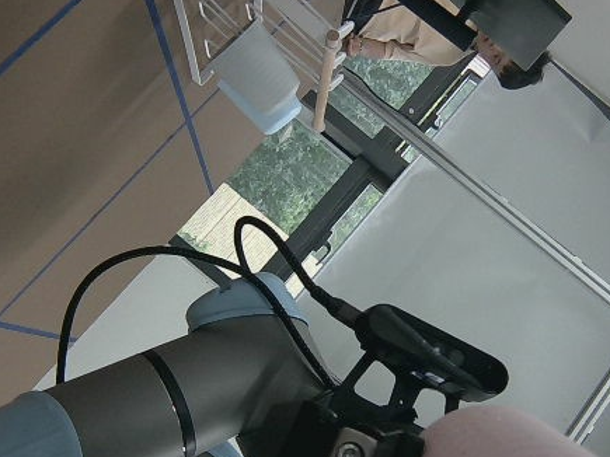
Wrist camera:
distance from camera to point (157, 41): 77cm
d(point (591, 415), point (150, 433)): 117cm
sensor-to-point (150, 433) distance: 41cm
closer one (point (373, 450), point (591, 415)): Point (373, 450)
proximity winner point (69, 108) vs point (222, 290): Point (222, 290)
